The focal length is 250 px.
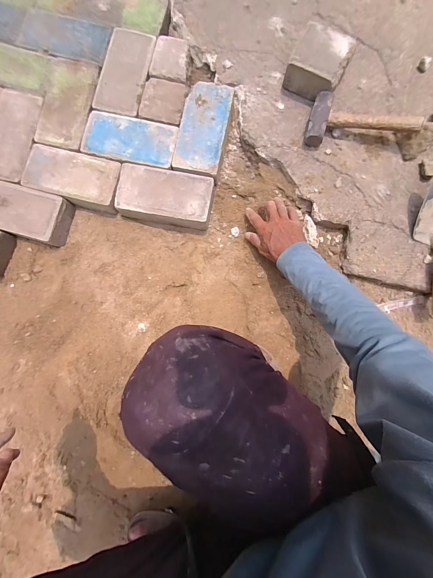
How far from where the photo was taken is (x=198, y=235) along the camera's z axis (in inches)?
23.98

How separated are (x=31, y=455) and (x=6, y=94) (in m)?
0.825

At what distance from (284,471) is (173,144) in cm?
61.7

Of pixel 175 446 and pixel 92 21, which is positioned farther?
pixel 92 21

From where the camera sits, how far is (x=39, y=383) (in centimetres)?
56.8

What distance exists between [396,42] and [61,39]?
785 millimetres

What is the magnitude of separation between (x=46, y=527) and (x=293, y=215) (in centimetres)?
85.4

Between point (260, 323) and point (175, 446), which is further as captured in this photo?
point (260, 323)

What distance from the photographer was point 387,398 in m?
0.260

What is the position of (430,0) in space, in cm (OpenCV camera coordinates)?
(50.1, -67.4, 57.9)

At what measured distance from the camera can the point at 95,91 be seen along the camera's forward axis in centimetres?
58.1

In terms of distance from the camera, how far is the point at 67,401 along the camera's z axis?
1.826ft

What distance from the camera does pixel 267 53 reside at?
23.07 inches

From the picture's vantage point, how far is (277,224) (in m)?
0.515

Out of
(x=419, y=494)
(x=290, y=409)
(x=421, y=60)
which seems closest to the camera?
(x=419, y=494)

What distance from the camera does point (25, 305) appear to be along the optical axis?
1.857 feet

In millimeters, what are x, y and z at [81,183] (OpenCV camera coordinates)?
(-300, -236, 552)

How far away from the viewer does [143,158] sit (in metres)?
0.559

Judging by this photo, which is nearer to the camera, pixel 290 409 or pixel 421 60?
pixel 290 409

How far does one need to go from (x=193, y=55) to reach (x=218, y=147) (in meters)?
0.281

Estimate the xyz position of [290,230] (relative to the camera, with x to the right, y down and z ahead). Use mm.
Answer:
(152, -121, 510)

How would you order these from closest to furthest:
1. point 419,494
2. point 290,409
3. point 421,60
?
point 419,494, point 290,409, point 421,60

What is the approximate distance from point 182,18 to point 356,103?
0.471m
